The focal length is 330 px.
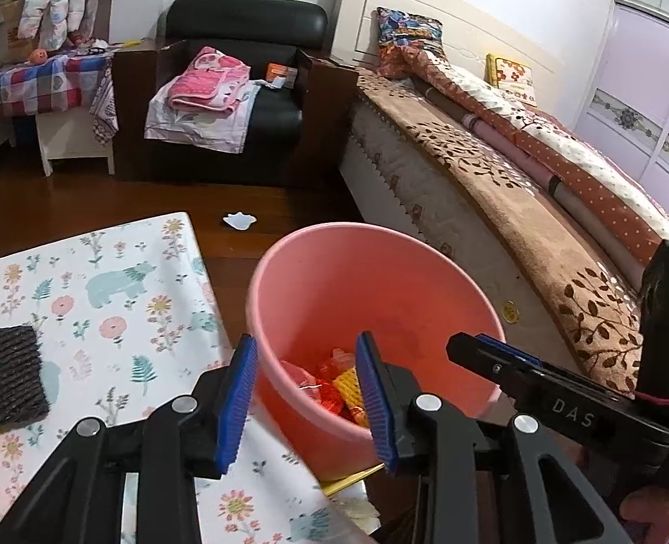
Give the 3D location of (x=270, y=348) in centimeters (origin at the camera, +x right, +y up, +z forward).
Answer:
(-3.9, -4.8, 20.0)

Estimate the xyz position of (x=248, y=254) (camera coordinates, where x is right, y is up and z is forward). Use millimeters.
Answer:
(-270, 55, 1014)

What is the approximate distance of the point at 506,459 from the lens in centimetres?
6.4

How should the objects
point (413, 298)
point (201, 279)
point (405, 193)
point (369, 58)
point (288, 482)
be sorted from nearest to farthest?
1. point (288, 482)
2. point (201, 279)
3. point (413, 298)
4. point (405, 193)
5. point (369, 58)

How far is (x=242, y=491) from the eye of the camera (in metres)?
0.16

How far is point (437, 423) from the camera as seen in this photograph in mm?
71

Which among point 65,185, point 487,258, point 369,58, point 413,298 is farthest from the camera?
point 369,58

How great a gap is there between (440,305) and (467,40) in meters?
1.93

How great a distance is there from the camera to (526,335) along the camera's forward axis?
0.48m

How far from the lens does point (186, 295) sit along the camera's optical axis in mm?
251

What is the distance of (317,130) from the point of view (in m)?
1.17

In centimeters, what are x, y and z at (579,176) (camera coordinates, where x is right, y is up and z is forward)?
(54.9, 20.1, 56.5)

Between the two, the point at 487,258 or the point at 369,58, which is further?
the point at 369,58

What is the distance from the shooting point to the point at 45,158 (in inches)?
38.52

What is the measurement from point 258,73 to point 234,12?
37.9cm

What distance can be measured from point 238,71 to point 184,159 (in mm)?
423

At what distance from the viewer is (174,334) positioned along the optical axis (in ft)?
0.75

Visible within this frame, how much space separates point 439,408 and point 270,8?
1.76 metres

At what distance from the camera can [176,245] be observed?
0.940ft

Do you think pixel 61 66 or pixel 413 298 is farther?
pixel 61 66

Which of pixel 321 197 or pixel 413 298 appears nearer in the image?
pixel 413 298

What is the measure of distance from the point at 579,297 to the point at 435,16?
174.9cm

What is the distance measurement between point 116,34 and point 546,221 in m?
1.98
